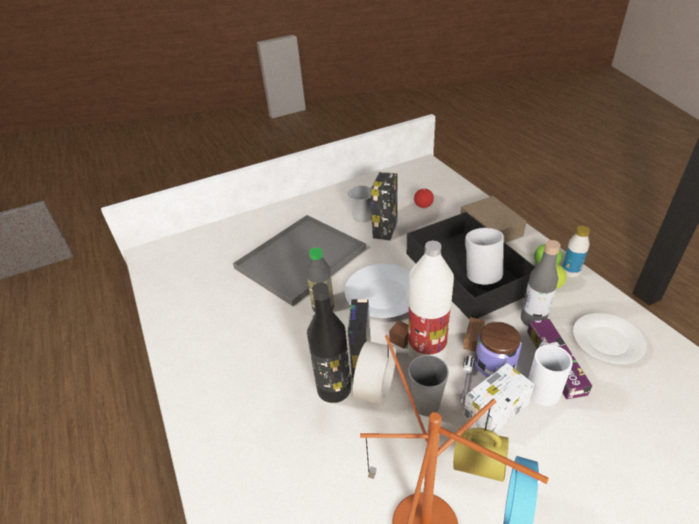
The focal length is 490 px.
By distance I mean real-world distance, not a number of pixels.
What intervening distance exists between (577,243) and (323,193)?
2.689 ft

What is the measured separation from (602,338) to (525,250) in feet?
1.129

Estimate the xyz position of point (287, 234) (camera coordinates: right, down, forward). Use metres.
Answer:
(-0.189, -0.085, 1.513)

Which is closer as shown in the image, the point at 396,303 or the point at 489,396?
the point at 489,396

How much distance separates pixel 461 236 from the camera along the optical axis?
1453 mm

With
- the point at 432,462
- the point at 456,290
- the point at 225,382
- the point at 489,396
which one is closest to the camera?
the point at 432,462

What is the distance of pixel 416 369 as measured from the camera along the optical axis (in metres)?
0.998

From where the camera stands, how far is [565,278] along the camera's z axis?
1.235 meters

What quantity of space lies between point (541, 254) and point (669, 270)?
1238 millimetres

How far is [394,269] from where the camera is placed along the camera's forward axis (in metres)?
1.341

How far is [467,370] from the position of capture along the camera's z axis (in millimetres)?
1073

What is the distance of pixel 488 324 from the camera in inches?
41.81

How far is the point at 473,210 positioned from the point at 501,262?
0.900ft

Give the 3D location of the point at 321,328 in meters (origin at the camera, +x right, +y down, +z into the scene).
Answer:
(-0.053, 0.125, 0.919)

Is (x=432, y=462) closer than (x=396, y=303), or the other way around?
(x=432, y=462)

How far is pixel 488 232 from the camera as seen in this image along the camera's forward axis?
126.7 centimetres

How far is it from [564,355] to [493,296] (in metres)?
0.240

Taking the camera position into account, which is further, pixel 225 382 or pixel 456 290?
pixel 456 290

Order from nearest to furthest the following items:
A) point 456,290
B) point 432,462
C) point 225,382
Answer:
point 432,462 → point 225,382 → point 456,290

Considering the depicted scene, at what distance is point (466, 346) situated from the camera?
112.8 cm

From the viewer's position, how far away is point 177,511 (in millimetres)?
1699

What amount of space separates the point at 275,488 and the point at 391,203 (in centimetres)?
79.7

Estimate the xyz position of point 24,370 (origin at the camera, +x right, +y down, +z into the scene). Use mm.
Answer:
(-1466, 490, 2219)
